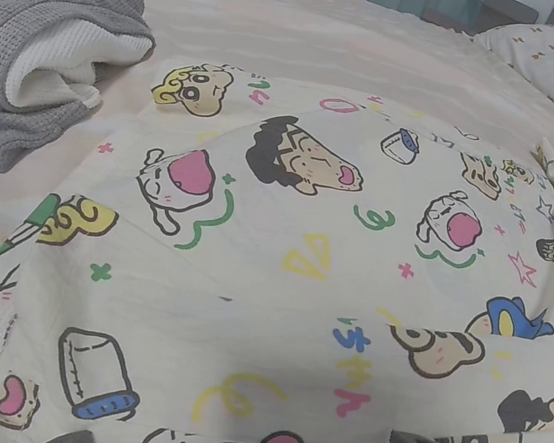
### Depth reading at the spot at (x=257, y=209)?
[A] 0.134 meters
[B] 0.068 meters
A

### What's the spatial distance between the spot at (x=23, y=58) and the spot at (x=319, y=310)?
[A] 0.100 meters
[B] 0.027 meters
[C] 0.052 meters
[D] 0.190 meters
D

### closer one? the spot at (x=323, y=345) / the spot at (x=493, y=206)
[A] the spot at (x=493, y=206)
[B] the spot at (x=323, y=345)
B

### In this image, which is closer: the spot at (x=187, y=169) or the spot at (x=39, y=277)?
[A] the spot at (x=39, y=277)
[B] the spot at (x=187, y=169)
A

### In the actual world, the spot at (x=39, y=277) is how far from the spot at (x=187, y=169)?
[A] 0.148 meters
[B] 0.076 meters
B

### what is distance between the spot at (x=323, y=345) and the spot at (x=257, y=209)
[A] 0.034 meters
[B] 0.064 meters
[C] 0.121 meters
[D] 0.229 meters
B

